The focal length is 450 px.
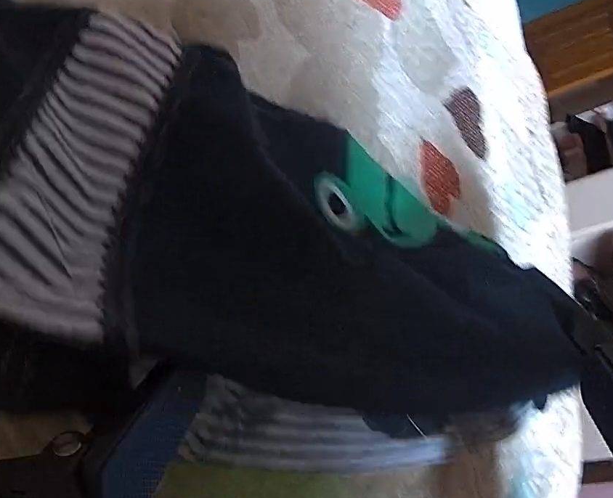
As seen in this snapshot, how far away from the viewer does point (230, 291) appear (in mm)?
149

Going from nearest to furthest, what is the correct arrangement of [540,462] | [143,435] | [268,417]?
[143,435] < [268,417] < [540,462]

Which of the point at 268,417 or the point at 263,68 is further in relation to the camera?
the point at 263,68

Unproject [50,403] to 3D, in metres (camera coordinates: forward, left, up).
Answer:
(0.118, 0.083, -0.049)

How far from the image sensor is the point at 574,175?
1925 mm

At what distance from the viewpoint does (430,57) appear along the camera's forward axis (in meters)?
0.374

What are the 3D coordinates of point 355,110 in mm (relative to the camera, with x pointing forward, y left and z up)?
(273, -30, 88)

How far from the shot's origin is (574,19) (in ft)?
7.783

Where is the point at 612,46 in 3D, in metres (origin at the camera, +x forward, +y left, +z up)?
(1.987, -1.775, 1.209)

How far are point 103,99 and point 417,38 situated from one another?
32.2cm

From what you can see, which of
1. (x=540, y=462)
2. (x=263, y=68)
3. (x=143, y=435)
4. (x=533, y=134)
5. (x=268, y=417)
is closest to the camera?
(x=143, y=435)

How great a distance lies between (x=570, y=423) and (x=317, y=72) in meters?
0.456

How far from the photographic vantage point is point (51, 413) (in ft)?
0.393

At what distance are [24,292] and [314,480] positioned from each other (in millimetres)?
146

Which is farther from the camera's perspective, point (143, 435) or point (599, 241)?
point (599, 241)

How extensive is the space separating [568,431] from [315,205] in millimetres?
417

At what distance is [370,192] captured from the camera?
239 mm

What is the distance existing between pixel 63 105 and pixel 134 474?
106mm

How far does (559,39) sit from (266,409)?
3130 mm

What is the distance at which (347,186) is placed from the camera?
225 millimetres

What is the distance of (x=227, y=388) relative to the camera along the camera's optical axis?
16.6 cm

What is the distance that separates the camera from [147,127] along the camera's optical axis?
141 mm

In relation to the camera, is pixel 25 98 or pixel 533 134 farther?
pixel 533 134
